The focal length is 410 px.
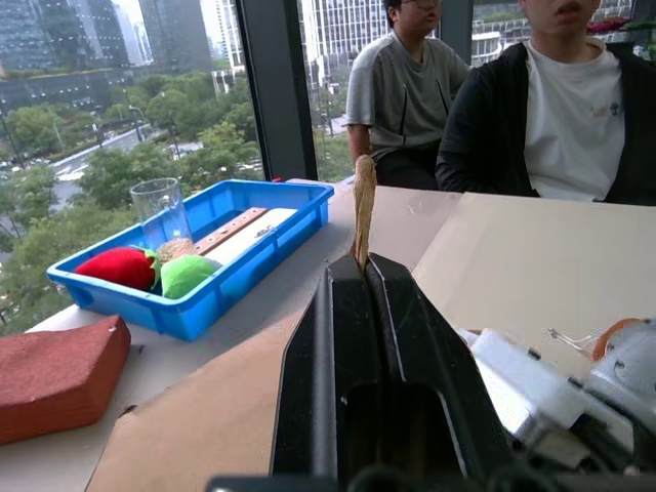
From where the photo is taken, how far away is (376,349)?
0.063 m

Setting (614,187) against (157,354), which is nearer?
(157,354)

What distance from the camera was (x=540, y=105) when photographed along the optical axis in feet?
2.931

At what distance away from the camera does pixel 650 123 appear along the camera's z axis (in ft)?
2.869

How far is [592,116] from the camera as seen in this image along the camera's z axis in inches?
34.74

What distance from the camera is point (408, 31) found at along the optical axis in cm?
126.2

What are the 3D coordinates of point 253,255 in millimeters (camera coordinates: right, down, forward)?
(-85, 10, 481)

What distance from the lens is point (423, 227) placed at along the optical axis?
1.996ft

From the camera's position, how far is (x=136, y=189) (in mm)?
548

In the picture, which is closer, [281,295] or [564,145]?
[281,295]

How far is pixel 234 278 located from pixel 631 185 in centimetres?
90.4

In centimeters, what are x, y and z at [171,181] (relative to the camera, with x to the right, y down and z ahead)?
(-21.2, -9.1, 55.9)

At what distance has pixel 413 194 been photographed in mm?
739

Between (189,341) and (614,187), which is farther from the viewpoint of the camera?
(614,187)

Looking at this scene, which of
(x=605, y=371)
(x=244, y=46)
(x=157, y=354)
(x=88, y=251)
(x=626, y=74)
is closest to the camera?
(x=605, y=371)

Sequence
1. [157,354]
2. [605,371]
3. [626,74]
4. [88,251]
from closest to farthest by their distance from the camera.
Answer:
1. [605,371]
2. [157,354]
3. [88,251]
4. [626,74]

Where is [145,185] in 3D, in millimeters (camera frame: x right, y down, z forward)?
(-249, -87, 558)

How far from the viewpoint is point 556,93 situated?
887 mm

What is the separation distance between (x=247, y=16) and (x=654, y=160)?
1.166 metres

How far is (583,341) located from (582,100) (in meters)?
0.743

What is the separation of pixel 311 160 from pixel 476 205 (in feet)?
2.589

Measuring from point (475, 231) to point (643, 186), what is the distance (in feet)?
1.922

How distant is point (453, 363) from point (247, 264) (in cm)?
43.0
